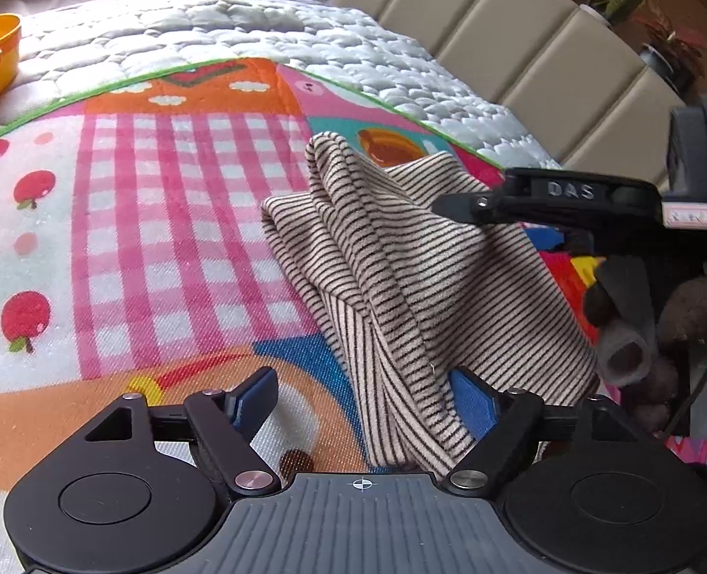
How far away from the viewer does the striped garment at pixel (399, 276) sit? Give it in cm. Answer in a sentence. The striped garment at pixel (399, 276) lies at roughly 15.9 centimeters from the camera.
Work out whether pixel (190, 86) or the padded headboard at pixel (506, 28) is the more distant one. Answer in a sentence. Of pixel (190, 86) and the padded headboard at pixel (506, 28), the one farther from the camera is the padded headboard at pixel (506, 28).
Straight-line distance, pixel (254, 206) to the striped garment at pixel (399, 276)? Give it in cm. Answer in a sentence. The 3D distance between pixel (254, 206) and the striped garment at pixel (399, 276) comes to 11.1 centimeters.
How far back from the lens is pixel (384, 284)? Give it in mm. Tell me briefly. Pixel (384, 284) has a depth from the camera of 154 millimeters.
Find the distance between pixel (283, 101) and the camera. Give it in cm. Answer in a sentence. From the viewpoint of this photo, pixel (283, 101) is 29.5 centimeters away.
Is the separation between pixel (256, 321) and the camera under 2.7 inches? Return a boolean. false
